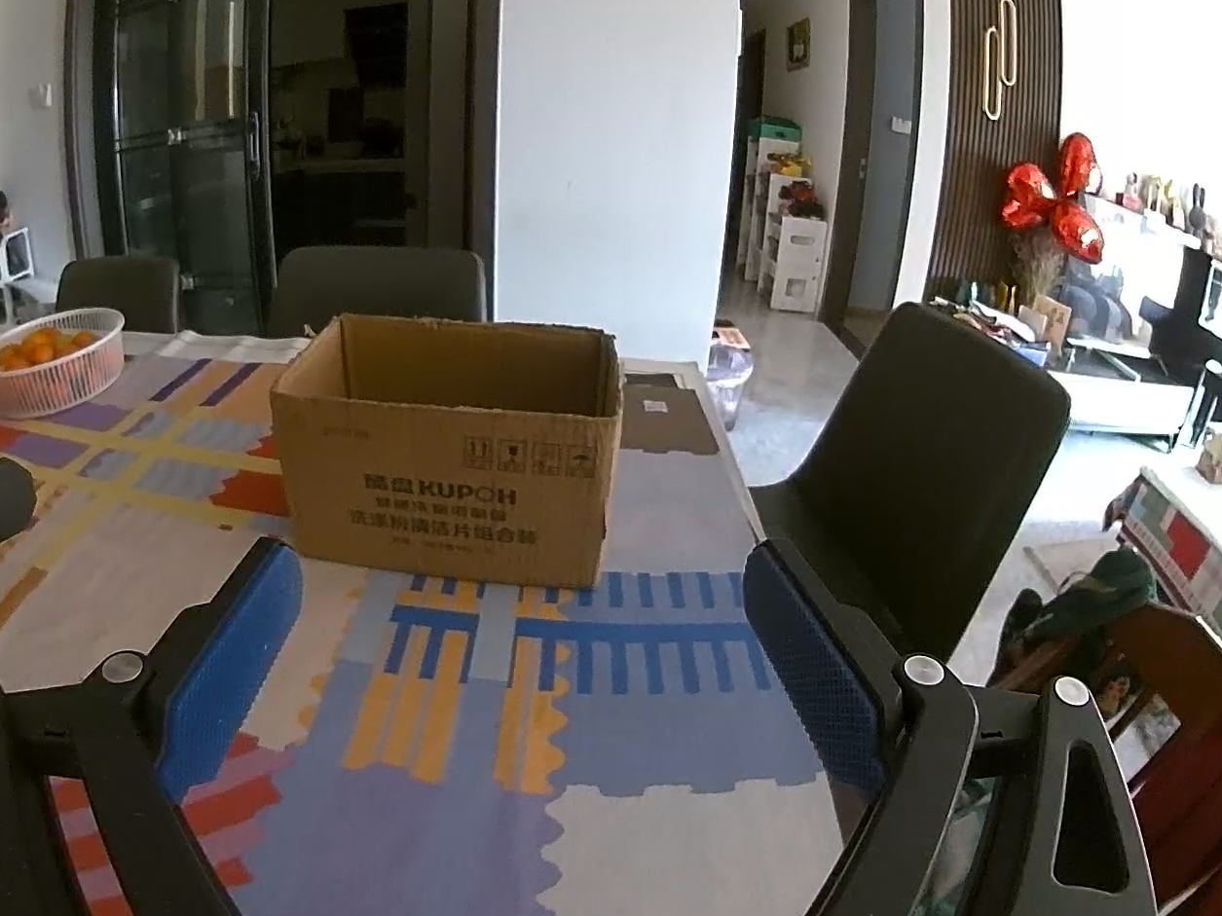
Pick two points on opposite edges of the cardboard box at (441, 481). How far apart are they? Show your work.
True span ≈ 20.1 cm
Edges: (436, 574), (451, 322)
Apparent span = sqrt((451 - 436)^2 + (574 - 322)^2) = 252 px
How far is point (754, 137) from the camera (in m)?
3.736
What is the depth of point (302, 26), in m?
1.742
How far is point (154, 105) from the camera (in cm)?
159.3
